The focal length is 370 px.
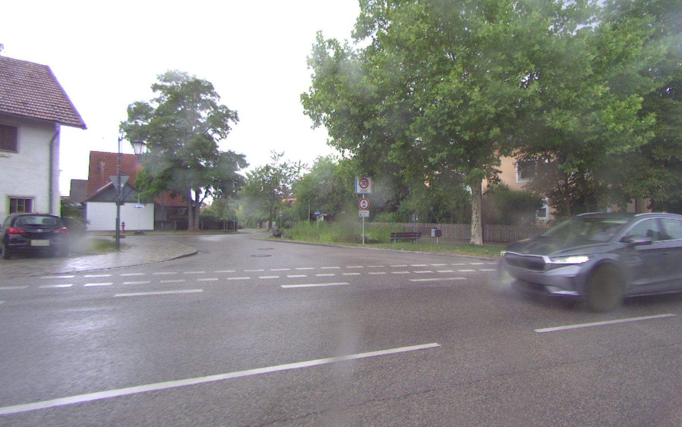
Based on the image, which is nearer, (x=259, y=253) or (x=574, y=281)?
(x=574, y=281)

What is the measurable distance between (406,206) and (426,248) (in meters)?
14.0

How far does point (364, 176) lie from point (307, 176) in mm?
26178

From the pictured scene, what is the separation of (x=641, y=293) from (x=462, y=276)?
3.38 meters

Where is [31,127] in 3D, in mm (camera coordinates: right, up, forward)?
(-13049, 3467, 15930)

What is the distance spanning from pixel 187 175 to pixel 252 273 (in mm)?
28227

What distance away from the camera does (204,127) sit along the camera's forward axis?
38.4 m

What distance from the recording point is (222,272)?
8922mm

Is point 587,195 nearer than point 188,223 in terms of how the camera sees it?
Yes

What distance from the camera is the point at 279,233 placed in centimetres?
2677

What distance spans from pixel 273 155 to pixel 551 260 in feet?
128

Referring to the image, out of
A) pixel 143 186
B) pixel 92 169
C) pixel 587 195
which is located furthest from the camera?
pixel 92 169

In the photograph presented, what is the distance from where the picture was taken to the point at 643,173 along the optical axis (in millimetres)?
15015

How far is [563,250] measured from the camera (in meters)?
6.47

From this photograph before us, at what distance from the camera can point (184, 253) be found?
13.1 m

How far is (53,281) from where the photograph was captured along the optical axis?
7.54 metres

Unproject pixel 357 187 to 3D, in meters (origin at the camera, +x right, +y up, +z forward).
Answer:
(0.84, 1.27, 19.04)

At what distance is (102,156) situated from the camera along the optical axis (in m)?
45.4

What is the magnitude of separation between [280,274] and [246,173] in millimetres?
39176

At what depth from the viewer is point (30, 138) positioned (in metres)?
15.9

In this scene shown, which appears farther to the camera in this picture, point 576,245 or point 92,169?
point 92,169

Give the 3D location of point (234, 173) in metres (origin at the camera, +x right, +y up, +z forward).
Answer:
(-10.70, 3.83, 37.52)

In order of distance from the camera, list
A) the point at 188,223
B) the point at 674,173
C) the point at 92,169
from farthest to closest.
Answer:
the point at 92,169 → the point at 188,223 → the point at 674,173
